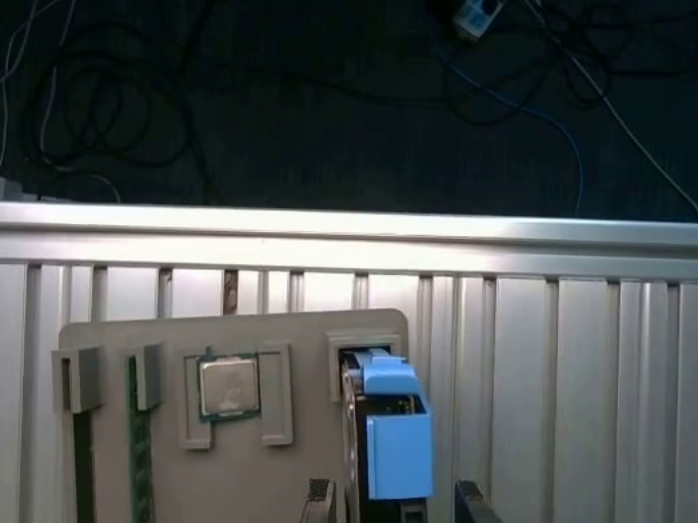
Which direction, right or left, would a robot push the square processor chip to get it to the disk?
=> Right.
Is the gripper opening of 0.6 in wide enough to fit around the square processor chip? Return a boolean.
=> False
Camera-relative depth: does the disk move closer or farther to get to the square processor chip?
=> Farther.
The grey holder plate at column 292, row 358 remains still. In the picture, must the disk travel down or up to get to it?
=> Up.
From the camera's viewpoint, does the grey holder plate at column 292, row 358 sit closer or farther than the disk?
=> Farther.
